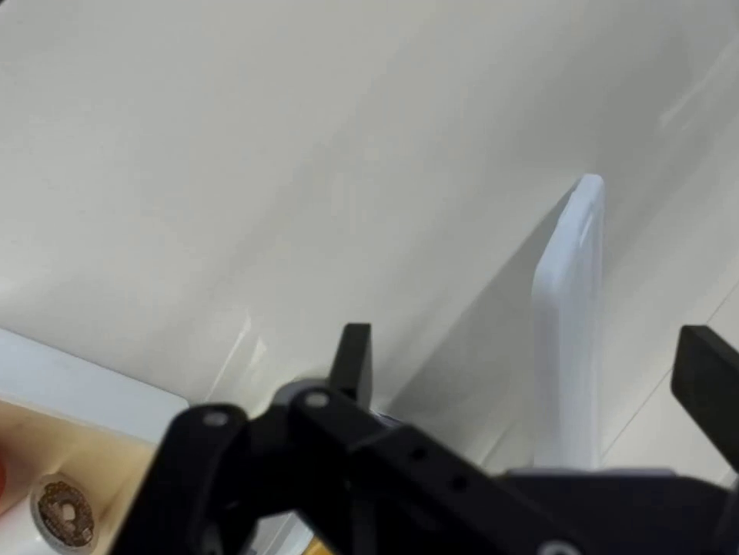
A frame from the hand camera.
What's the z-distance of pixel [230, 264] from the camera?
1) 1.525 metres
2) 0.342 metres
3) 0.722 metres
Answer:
2)
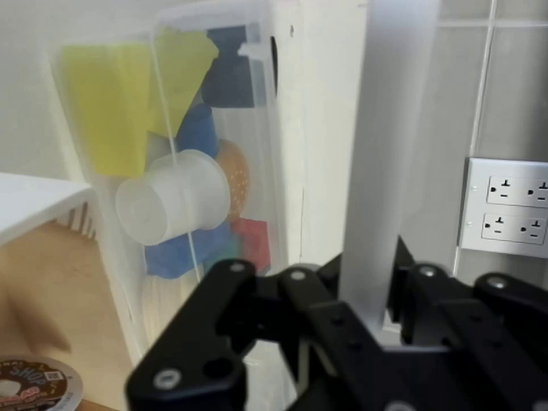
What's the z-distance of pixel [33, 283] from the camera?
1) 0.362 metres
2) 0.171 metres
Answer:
2)
